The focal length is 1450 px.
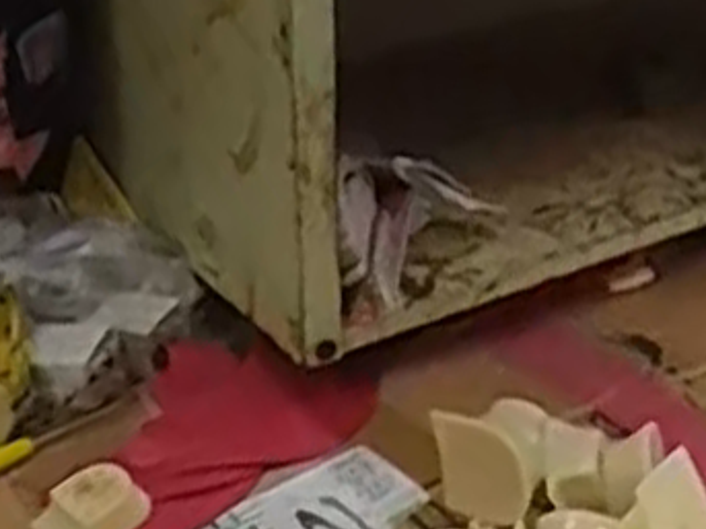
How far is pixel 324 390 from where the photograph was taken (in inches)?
26.73

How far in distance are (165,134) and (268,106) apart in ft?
0.384

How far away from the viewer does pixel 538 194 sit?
758 mm

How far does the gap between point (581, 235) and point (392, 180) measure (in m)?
0.103

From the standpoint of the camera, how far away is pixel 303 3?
0.570m

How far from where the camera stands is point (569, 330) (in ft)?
2.477

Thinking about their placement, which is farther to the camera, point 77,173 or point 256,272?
point 77,173

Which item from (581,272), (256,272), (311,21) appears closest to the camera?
(311,21)

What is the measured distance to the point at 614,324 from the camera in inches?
29.76

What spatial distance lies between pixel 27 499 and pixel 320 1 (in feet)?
0.835

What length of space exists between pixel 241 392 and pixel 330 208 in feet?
0.371

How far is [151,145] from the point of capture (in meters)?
0.749

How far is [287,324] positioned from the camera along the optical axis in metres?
0.661

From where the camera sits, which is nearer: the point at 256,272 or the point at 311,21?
the point at 311,21

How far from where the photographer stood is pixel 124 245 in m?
0.707

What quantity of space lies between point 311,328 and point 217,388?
0.070 meters

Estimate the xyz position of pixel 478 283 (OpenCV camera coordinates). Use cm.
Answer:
(6.0, 0.9, 69.3)

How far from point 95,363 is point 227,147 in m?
0.119

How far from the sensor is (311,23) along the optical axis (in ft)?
1.890

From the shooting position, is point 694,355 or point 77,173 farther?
point 77,173

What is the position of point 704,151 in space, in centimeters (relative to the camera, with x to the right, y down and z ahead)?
(19.4, -6.3, 80.5)

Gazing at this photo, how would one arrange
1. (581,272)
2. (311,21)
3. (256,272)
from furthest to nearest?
1. (581,272)
2. (256,272)
3. (311,21)

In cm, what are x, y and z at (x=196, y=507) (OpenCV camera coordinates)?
(-6.7, 10.4, 62.1)
